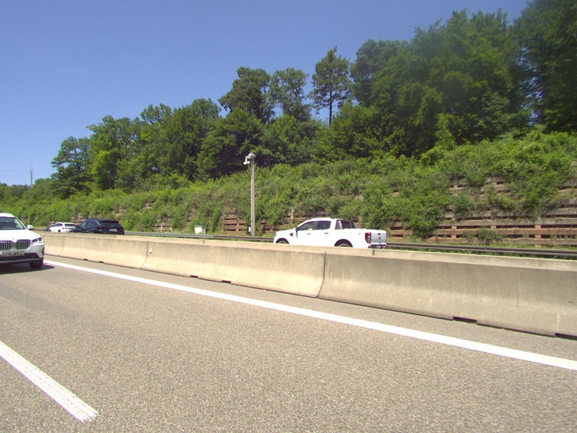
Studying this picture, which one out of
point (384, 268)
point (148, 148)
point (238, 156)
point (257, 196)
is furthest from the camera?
point (148, 148)

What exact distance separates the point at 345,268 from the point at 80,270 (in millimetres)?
7969

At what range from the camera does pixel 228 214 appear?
4192 cm

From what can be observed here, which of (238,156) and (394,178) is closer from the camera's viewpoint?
(394,178)

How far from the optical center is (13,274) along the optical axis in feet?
32.3

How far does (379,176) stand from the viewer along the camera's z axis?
32.3 m

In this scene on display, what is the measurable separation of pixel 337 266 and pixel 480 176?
2418cm

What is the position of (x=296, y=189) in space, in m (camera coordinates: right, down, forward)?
(0.66, -2.58, 36.74)

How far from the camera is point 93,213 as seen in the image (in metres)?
61.3

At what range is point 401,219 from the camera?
98.1ft

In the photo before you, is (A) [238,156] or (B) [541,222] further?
(A) [238,156]

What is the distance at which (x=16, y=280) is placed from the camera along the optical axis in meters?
8.65

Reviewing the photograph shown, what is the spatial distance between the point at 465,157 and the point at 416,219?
5.69 m

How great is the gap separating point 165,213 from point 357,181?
2713 centimetres

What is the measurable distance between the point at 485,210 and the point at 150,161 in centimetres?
6375

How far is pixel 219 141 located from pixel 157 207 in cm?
1658

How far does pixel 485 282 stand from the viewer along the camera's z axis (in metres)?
5.47

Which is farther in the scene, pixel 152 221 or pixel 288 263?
pixel 152 221

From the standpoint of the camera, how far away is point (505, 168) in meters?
26.4

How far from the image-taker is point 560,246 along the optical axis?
933 inches

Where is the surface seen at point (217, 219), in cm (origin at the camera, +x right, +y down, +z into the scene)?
(-812, 37, 4256)

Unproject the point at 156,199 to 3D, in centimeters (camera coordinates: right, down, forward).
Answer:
(-1834, -232, 5141)

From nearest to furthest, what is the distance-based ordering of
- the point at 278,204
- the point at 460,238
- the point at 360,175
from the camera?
the point at 460,238 → the point at 360,175 → the point at 278,204
